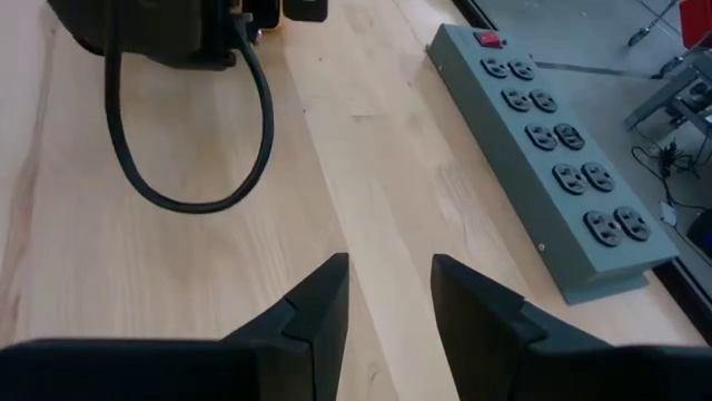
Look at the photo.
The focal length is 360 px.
how far in front of the tool tip is the grey power strip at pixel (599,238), along the approach -> ~162mm
Determine whether the grey power strip is positioned to the right of the gripper in the frame. Return a boolean. -> True
